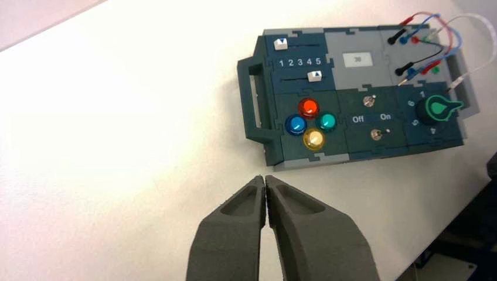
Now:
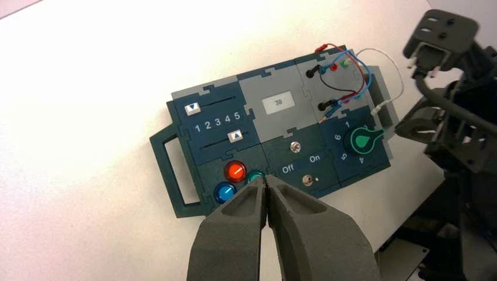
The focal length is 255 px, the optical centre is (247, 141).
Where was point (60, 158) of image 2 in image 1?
[84, 157]
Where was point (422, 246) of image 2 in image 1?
[467, 262]
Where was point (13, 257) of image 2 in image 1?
[37, 254]
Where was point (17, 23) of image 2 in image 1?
[53, 33]
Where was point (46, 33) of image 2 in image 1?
[77, 40]
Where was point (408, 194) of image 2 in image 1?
[447, 197]
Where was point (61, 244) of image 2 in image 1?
[82, 242]
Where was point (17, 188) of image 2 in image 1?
[44, 185]
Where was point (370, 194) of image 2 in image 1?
[403, 196]
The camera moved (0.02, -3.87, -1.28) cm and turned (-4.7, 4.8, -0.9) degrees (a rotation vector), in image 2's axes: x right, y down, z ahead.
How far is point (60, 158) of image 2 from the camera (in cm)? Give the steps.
Match in image 1: (84, 157)
Lens distortion: small
Without the rotation = (84, 157) rotated by (4.7, -4.8, 0.9) degrees = (52, 133)
Disparity in y = 133 - 158 = -25 px
Pixels from centre = 133 - 141 = -8 px
Depth = (focal length × move down - pixels from centre × move ahead) / disparity = (255 × (-3.87) - (-8) × (-1.28)) / (-25) = (-986.85 - 10.24) / (-25) = -997.09 / (-25) = 39.9 cm
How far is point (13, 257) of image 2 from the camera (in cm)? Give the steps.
Match in image 1: (37, 254)
Lens distortion: small
Without the rotation = (37, 254) rotated by (4.7, -4.8, 0.9) degrees = (5, 234)
Disparity in y = 234 - 257 = -23 px
Pixels from centre = 234 - 141 = 93 px
Depth = (focal length × move down - pixels from centre × move ahead) / disparity = (255 × (-3.87) - 93 × (-1.28)) / (-23) = (-986.85 - (-119.04)) / (-23) = -867.81 / (-23) = 37.7 cm
